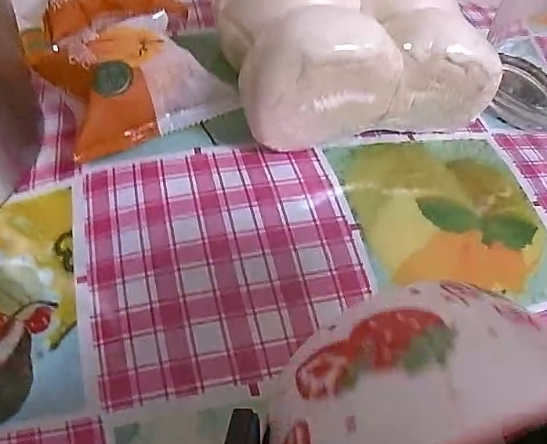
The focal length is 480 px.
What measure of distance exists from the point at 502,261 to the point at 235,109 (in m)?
0.156

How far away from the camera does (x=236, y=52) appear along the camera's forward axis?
23.8cm

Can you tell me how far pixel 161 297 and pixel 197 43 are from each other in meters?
0.167

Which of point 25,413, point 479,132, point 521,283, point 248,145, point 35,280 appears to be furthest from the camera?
point 479,132

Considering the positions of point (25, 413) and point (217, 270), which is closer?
point (25, 413)

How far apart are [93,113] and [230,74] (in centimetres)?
7.6

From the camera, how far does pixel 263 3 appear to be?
224 mm

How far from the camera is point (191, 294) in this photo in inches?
7.76

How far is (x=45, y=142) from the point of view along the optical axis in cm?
24.6

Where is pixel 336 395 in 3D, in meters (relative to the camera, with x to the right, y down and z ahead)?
(0.012, 0.034, 0.089)

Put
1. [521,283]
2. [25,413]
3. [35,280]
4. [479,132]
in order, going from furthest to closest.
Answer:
1. [479,132]
2. [521,283]
3. [35,280]
4. [25,413]

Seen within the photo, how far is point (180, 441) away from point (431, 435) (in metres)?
0.121

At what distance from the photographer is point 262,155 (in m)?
0.248

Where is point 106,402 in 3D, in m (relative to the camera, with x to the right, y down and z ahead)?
(-0.065, 0.067, 0.168)

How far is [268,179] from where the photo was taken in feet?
0.775

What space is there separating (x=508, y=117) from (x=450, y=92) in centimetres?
8.6

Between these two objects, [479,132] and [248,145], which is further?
[479,132]

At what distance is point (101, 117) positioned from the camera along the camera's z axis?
0.703 ft

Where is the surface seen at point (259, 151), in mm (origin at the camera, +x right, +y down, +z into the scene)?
(-7, -37, 250)

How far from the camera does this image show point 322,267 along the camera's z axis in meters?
0.211

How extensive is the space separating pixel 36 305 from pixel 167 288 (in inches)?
2.36

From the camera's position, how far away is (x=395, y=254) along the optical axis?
218 millimetres

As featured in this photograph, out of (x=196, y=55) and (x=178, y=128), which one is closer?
(x=178, y=128)
